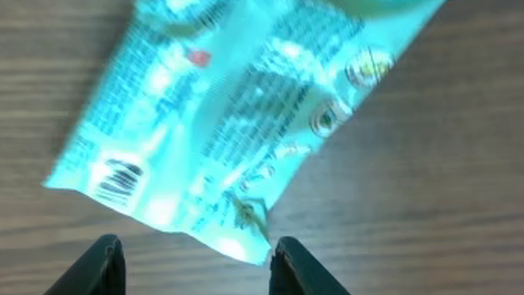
Reading the objects left to right like words in a sentence, does the black barcode come after or before the teal packet at (283, 13)?
Answer:
Before.
Does the right half of the photo contain more or less of the black barcode than the left half?
Answer:
Less.
